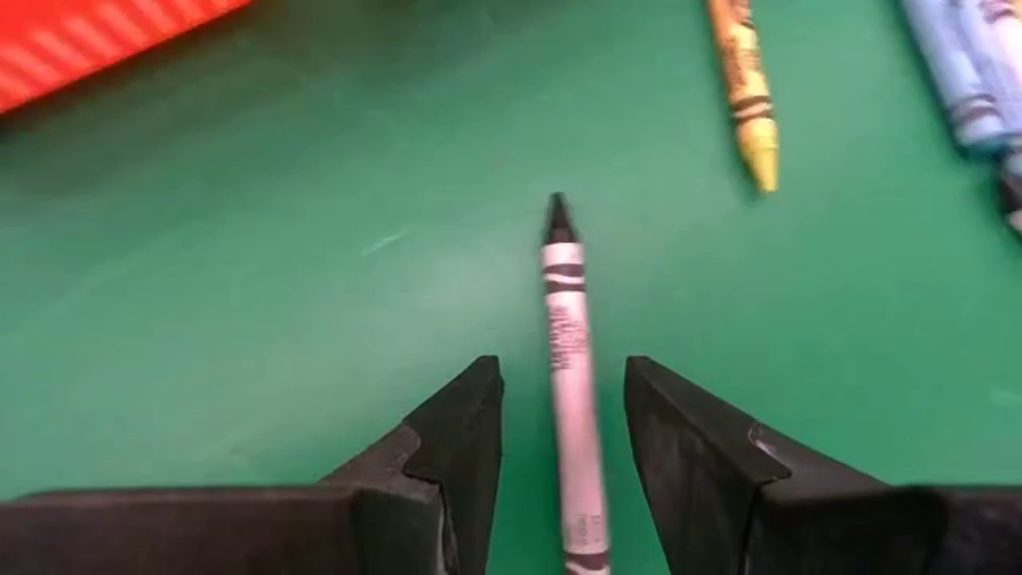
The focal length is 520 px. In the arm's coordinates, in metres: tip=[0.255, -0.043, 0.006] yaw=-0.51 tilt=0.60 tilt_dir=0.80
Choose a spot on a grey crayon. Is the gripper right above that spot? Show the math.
Grey crayon: at (566, 384)
Spot straight below the gripper: (557, 384)
Error right in the image ≈ 0.001 m
Error up in the image ≈ 0.000 m
Image right, in the arm's axes = (cos(yaw), sin(yaw)) = (cos(-0.51), sin(-0.51)) = (0.873, -0.488)
Image up, in the arm's axes = (-sin(yaw), cos(yaw)) = (0.488, 0.873)
Move = error right × image right + error up × image up = 0.001 × (0.873, -0.488) + 0.000 × (0.488, 0.873) = (0.001, 0.000) m
Goal = tip + move = (0.255, -0.043) + (0.001, 0.000) = (0.256, -0.043) m
Distance to move = √(0.001² + 0.000²) = 0.001 m
Lined up (within 0.02 m)? 0.001 < 0.02, so yes
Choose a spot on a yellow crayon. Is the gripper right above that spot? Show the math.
Yellow crayon: at (746, 88)
Spot straight below the gripper: (557, 384)
Error right in the image ≈ 0.048 m
Error up in the image ≈ 0.072 m
Image right, in the arm's axes = (cos(yaw), sin(yaw)) = (cos(-0.51), sin(-0.51)) = (0.873, -0.488)
Image up, in the arm's axes = (-sin(yaw), cos(yaw)) = (0.488, 0.873)
Move = error right × image right + error up × image up = 0.048 × (0.873, -0.488) + 0.072 × (0.488, 0.873) = (0.077, 0.039) m
Goal = tip + move = (0.255, -0.043) + (0.077, 0.039) = (0.332, -0.004) m
Distance to move = √(0.077² + 0.039²) = 0.086 m
Lined up (within 0.02 m)? 0.086 ≥ 0.02, so no
